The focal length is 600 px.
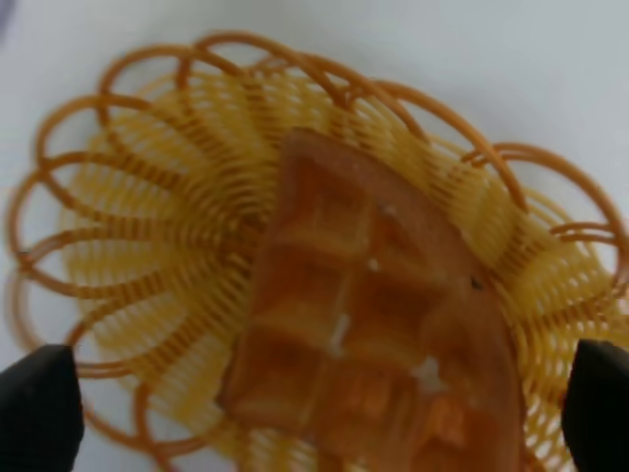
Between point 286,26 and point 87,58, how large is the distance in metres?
0.08

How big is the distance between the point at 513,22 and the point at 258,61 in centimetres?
8.5

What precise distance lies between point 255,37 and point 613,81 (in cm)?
11.8

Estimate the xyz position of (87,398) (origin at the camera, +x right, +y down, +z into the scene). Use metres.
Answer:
(-0.081, 0.057, 0.214)

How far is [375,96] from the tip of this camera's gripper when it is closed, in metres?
0.11

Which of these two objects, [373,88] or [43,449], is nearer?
[43,449]

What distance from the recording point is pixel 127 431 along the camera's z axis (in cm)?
21.0

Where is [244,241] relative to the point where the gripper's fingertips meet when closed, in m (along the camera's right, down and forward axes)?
(-0.028, -0.028, 0.087)

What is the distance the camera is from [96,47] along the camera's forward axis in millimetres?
223

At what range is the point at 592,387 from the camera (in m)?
0.11

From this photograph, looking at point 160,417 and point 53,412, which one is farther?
point 160,417

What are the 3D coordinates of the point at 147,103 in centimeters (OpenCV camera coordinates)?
(-6.1, -4.8, 21.7)

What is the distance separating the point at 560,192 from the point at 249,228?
0.10m

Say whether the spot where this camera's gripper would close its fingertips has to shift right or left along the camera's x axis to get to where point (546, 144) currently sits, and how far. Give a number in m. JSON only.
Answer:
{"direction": "right", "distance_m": 0.070}

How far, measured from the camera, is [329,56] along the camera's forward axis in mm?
206

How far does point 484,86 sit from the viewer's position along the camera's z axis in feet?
0.64

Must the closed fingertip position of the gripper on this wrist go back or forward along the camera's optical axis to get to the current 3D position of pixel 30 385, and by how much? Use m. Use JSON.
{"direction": "back", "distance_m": 0.021}

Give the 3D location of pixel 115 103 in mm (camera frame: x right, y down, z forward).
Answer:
(-73, -48, 220)

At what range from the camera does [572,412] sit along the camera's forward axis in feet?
0.40

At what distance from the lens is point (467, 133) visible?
0.19 metres

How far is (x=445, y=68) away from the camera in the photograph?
0.20m

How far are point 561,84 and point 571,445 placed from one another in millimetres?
117

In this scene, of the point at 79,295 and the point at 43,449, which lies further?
the point at 79,295

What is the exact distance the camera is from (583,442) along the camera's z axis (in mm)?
116

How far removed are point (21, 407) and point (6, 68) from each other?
17.7cm
